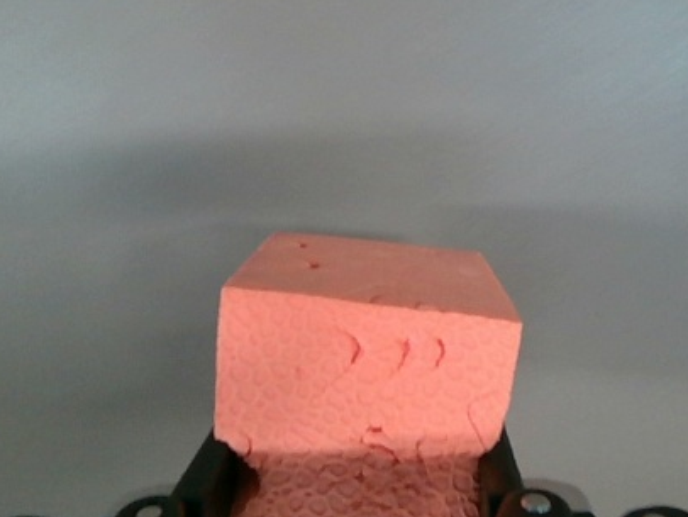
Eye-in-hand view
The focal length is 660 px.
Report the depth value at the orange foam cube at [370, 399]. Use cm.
12.9 centimeters
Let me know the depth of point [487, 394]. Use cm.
12.7 centimeters
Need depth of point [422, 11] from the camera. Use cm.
23.1 centimeters
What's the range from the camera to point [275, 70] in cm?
24.4 centimeters
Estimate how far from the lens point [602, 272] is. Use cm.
24.4 centimeters
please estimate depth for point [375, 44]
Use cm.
23.7 centimeters
